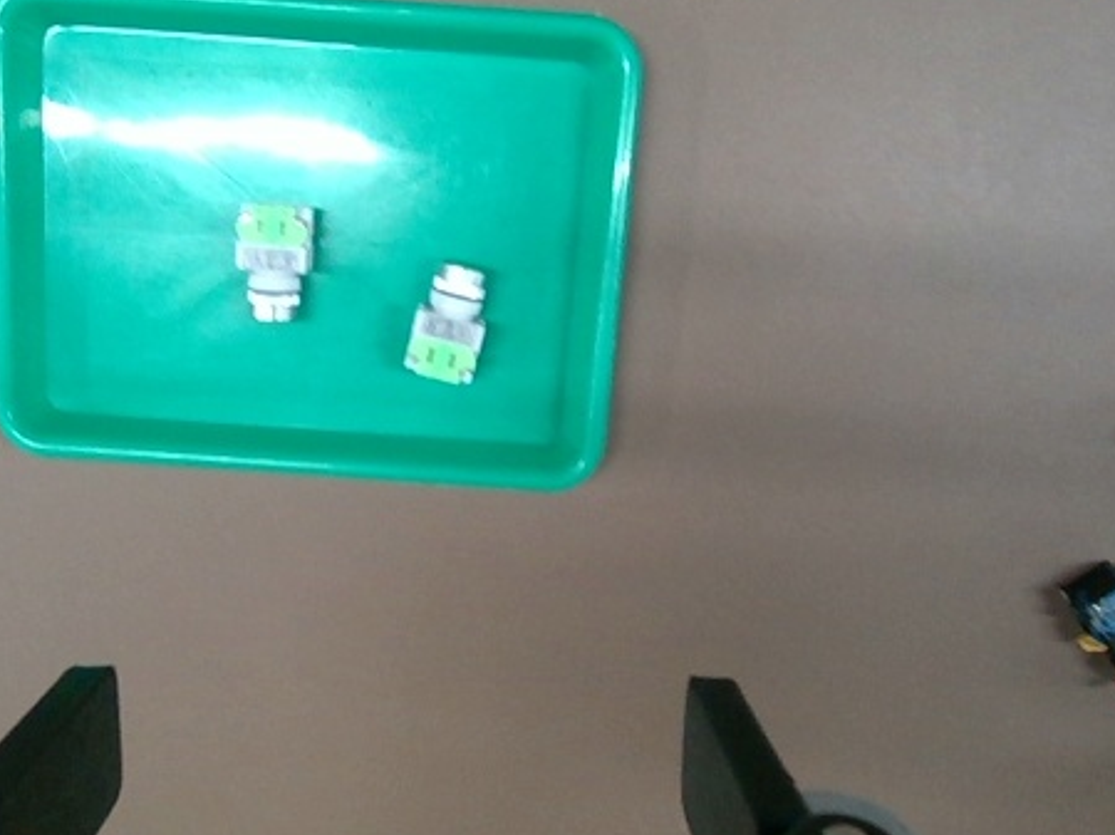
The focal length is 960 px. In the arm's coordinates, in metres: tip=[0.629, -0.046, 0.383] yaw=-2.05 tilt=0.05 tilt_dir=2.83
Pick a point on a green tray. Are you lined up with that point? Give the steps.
Green tray: at (447, 135)
Going straight down, the gripper lands at: (440, 385)
Error right in the picture ≈ 0.008 m
Error up in the picture ≈ 0.138 m
Picture right, in the arm's axes = (cos(yaw), sin(yaw)) = (cos(-2.05), sin(-2.05)) = (-0.461, -0.887)
Picture up, in the arm's axes = (-sin(yaw), cos(yaw)) = (0.887, -0.461)
Move = error right · picture right + error up · picture up = 0.008 · (-0.461, -0.887) + 0.138 · (0.887, -0.461) = (0.119, -0.071) m
Goal = tip + move = (0.629, -0.046) + (0.119, -0.071) = (0.748, -0.117) m
Distance to move = √(0.119² + (-0.071)²) = 0.139 m
Lined up (within 0.02 m)? 0.139 ≥ 0.02, so no
